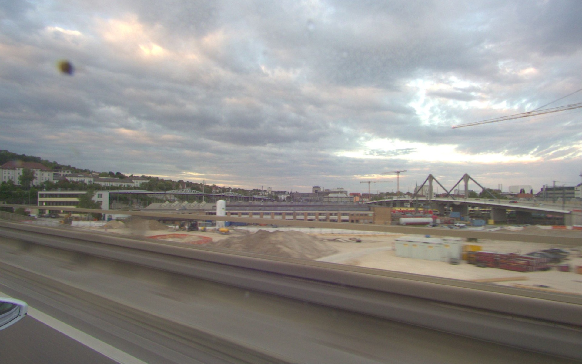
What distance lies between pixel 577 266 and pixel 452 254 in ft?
50.0

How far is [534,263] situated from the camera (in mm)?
40986

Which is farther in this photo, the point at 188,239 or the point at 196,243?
the point at 188,239

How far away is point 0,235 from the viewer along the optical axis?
7.63m

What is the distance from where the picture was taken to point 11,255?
6.10 meters

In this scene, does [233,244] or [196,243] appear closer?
[233,244]

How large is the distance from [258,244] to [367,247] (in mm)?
28080

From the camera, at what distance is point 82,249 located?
4.96m

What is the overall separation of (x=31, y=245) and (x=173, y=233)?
239 ft

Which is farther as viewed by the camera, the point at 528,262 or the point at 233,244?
the point at 233,244

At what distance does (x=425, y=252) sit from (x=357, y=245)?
60.5 feet

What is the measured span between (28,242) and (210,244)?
49.8m

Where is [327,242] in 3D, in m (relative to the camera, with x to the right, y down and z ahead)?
(8.60, 12.56, 70.33)

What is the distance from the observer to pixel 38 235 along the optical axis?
19.7 ft

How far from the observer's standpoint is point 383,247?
6389cm

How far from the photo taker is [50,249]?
6.09 meters

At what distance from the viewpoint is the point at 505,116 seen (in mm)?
79059

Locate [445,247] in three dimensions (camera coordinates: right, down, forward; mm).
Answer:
(24498, 9241, 47363)

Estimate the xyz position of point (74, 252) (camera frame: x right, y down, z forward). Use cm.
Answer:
(-407, 118, 558)

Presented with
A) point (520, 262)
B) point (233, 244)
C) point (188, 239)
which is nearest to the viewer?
point (520, 262)

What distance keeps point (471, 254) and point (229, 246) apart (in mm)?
39034

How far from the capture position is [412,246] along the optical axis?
5012 centimetres

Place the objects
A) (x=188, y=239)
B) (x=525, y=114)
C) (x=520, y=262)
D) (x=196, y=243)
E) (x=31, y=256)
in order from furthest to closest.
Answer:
(x=525, y=114), (x=188, y=239), (x=196, y=243), (x=520, y=262), (x=31, y=256)
